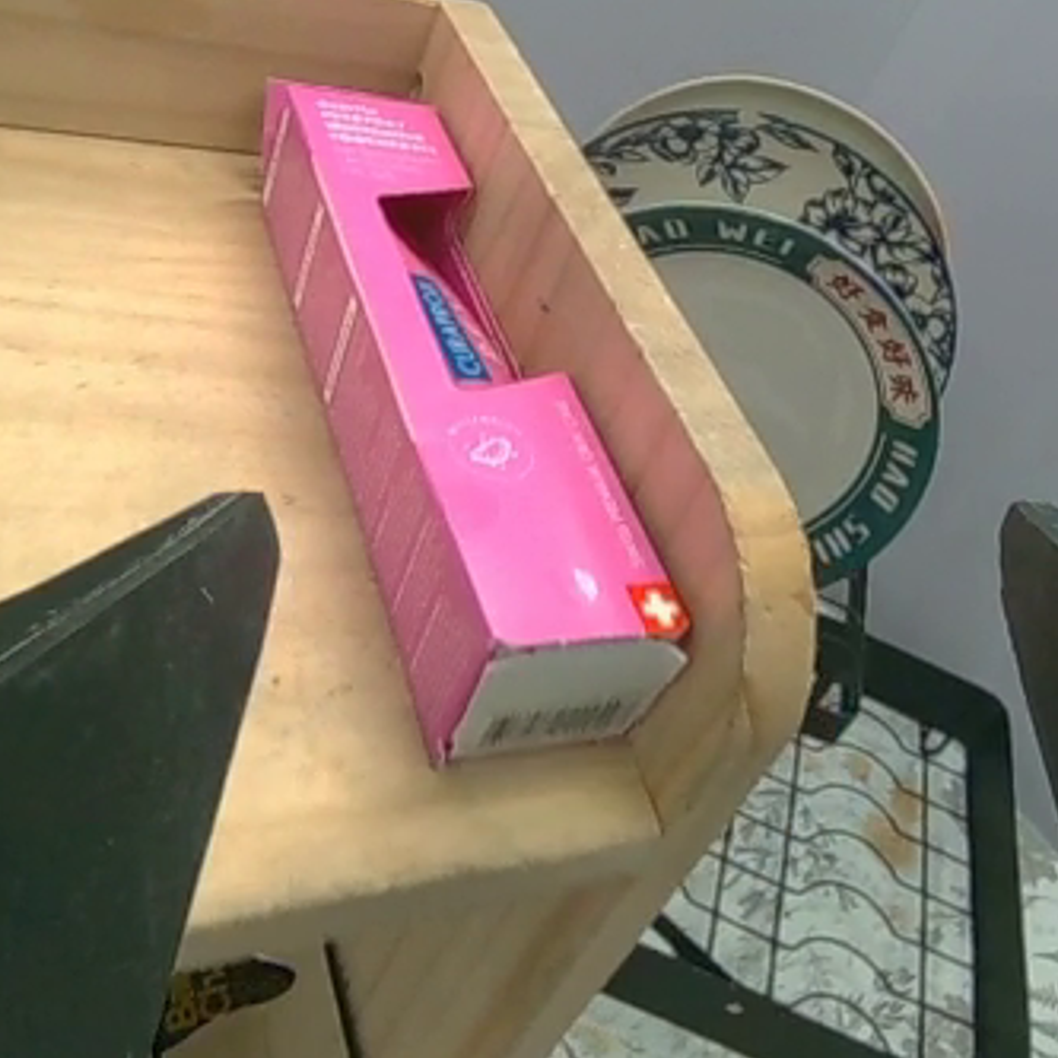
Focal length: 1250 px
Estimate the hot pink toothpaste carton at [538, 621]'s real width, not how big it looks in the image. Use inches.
1.7in
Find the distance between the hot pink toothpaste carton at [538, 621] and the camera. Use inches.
7.5in
